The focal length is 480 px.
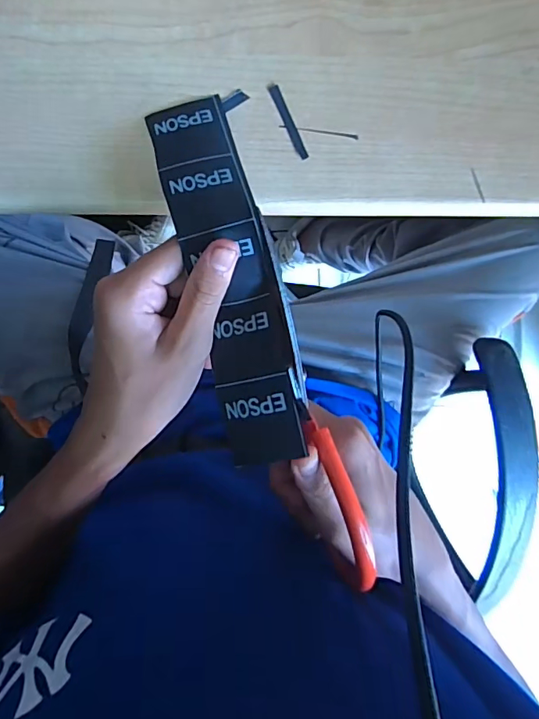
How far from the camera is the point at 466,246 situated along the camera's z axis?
0.55m

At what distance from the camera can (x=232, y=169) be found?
23.2cm

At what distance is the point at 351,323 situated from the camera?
52.6 cm

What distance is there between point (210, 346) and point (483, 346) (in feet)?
1.21

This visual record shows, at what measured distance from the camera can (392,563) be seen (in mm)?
301

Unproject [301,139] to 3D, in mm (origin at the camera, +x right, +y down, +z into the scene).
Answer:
(18, -124, 255)

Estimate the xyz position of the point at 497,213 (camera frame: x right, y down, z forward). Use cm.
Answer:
(13.1, -8.7, 28.1)

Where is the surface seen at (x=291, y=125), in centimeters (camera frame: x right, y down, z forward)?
(1.3, -13.2, 25.2)

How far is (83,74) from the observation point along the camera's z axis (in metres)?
0.23

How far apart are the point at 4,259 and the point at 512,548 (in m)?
0.59

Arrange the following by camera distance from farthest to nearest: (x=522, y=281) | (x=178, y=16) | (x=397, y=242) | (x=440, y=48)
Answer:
(x=397, y=242)
(x=522, y=281)
(x=440, y=48)
(x=178, y=16)

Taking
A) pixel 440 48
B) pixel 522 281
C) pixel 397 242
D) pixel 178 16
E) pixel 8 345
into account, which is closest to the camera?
pixel 178 16

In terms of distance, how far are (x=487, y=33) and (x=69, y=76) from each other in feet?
0.78

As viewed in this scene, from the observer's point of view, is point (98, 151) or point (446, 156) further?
point (446, 156)

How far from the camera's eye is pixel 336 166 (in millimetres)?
262

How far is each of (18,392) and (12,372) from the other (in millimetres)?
23

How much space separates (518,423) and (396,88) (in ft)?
1.22

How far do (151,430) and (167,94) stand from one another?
179 millimetres

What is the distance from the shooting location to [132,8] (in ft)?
0.74

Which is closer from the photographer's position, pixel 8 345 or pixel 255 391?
pixel 255 391

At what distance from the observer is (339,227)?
0.83 meters

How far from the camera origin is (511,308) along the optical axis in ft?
1.88

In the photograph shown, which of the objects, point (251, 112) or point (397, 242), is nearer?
point (251, 112)
